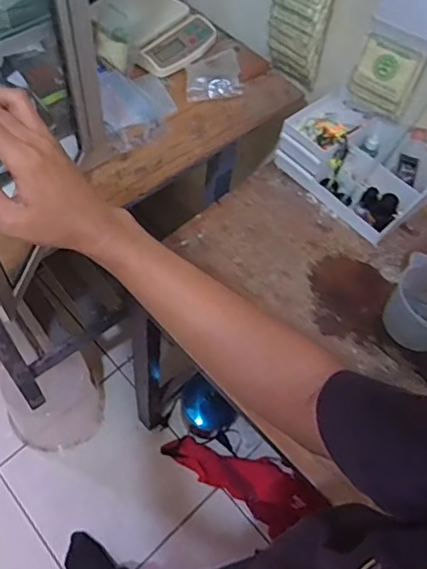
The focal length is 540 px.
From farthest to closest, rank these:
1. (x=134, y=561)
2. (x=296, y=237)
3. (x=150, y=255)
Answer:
(x=134, y=561)
(x=296, y=237)
(x=150, y=255)

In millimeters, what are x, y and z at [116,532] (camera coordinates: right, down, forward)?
(-234, 571, 1323)

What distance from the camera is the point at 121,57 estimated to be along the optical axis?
91.0cm

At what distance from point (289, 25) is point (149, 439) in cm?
103.0

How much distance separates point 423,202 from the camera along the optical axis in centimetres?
91.1

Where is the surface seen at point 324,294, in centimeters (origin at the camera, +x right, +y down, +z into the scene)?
(16.2, 1.0, 84.3)

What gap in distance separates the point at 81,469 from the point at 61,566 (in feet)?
0.680

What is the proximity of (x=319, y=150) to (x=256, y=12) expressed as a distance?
11.53 inches

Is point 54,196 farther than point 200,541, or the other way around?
point 200,541

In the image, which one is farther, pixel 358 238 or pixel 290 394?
pixel 358 238

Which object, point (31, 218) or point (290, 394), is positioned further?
point (290, 394)

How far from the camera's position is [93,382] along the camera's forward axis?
138.6cm

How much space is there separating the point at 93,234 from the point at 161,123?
0.494 meters

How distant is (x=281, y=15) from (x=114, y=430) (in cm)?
105.5

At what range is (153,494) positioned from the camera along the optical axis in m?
1.375

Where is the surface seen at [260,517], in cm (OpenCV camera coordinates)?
(10.1, 53.5, 135.7)

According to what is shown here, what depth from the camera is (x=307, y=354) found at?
1.445 feet

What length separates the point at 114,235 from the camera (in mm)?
410

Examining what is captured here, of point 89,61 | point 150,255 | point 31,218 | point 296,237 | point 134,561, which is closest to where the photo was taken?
point 31,218

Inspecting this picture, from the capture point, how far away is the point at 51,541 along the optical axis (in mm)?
1298

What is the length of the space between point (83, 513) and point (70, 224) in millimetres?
1128

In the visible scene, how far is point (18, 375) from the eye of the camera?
3.383 feet

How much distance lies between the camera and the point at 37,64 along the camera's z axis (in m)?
0.695
